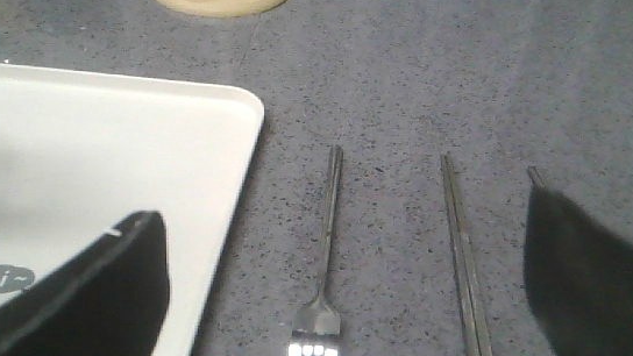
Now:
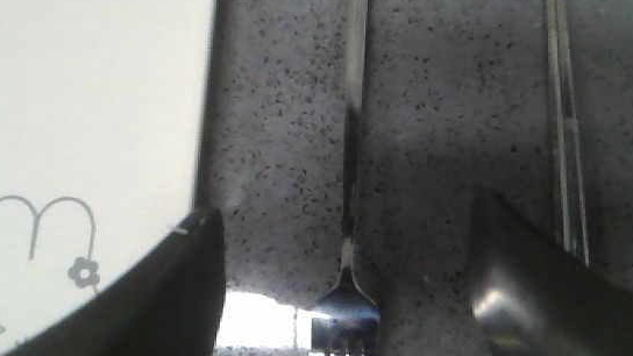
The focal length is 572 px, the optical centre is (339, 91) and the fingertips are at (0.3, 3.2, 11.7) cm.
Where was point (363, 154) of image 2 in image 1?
[333, 248]
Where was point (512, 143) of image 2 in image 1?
[429, 248]
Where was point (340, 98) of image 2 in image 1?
[320, 218]
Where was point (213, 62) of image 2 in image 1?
[242, 194]
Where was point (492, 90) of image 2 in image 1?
[415, 221]
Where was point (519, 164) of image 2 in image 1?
[434, 259]
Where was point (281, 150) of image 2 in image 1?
[278, 243]
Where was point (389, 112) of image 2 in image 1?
[350, 227]
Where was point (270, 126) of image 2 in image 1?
[273, 230]
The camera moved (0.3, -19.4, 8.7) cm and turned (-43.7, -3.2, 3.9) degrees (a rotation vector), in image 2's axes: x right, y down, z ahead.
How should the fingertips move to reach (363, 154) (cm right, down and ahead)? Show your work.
Match in image 1: (333, 248)
Lens distortion: small
With the camera's turn undone = (333, 248) rotated by (43.7, 3.2, -3.9) degrees = (363, -219)
Shift in y = -219 - 154 = -373 px
Pixels from centre = -219 - 91 = -310 px
Depth = (focal length · move down - pixels from centre · move ahead) / shift = (572 · (-19.4) - (-310) · 8.7) / (-373) = (-11096.8 - (-2697)) / (-373) = -8399.8 / (-373) = 22.5 cm
Right of the camera = (x - centre x) · depth / focal length = (363 - 339) · 22.5 / 572 = 0.9 cm
Down from the camera = (y - centre y) · depth / focal length = (154 - 91) · 22.5 / 572 = 2.5 cm
Offset = (right, down, depth) - fingertips = (0.9, 2.5, 22.5) - (0.3, 3.2, 11.7) = (0.6, -0.7, 10.8) cm
Between the fingers? no
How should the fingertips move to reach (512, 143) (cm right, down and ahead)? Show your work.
Match in image 1: (429, 248)
Lens distortion: small
With the camera's turn undone = (429, 248) rotated by (43.7, 3.2, -3.9) degrees = (470, -227)
Shift in y = -227 - 143 = -370 px
Pixels from centre = -227 - 91 = -318 px
Depth = (focal length · move down - pixels from centre · move ahead) / shift = (572 · (-19.4) - (-318) · 8.7) / (-370) = (-11096.8 - (-2766.6)) / (-370) = -8330.2 / (-370) = 22.5 cm
Right of the camera = (x - centre x) · depth / focal length = (512 - 339) · 22.5 / 572 = 6.8 cm
Down from the camera = (y - centre y) · depth / focal length = (143 - 91) · 22.5 / 572 = 2.0 cm
Offset = (right, down, depth) - fingertips = (6.8, 2.0, 22.5) - (0.3, 3.2, 11.7) = (6.5, -1.2, 10.8) cm
Between the fingers? no
